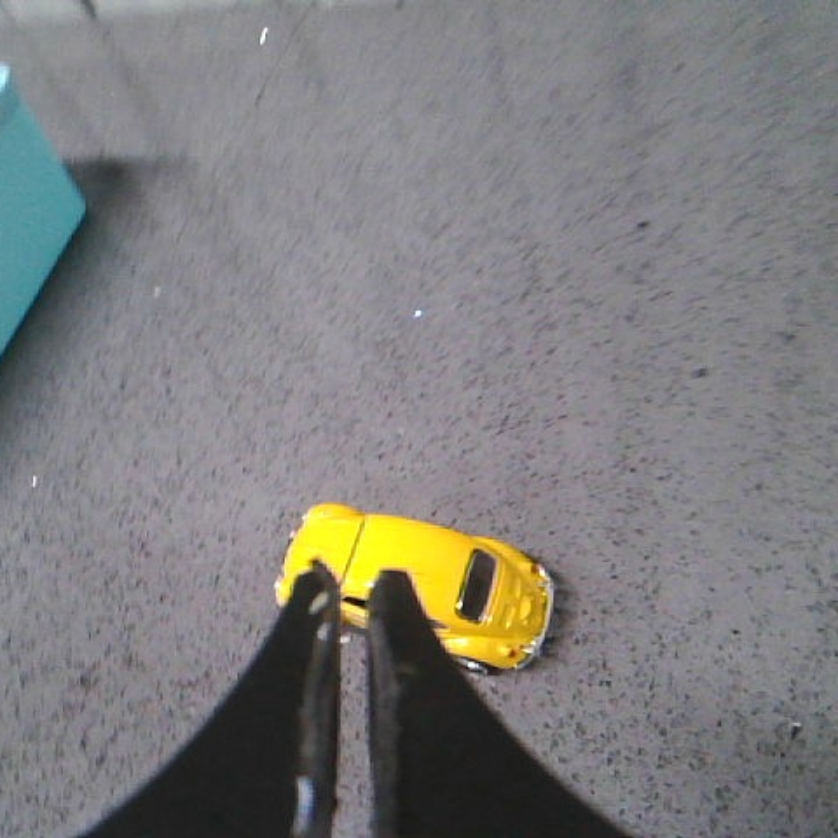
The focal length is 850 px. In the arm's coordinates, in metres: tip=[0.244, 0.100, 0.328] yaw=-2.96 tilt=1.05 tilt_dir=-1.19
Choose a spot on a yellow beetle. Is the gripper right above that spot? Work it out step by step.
Yellow beetle: at (486, 594)
Where the gripper would land: below the image
Gap right in the image ≈ -0.007 m
Gap up in the image ≈ 0.085 m
Image right, in the arm's axes = (cos(yaw), sin(yaw)) = (cos(-2.96), sin(-2.96)) = (-0.984, -0.181)
Image up, in the arm's axes = (-sin(yaw), cos(yaw)) = (0.181, -0.984)
Move = gap right * image right + gap up * image up = -0.007 * (-0.984, -0.181) + 0.085 * (0.181, -0.984) = (0.022, -0.082) m
Goal = tip + move = (0.244, 0.100) + (0.022, -0.082) = (0.266, 0.018) m
Length of the move = sqrt(0.022^2 + (-0.082)^2) = 0.085 m
Lined up (within 0.02 m)? 0.085 >= 0.02, so no
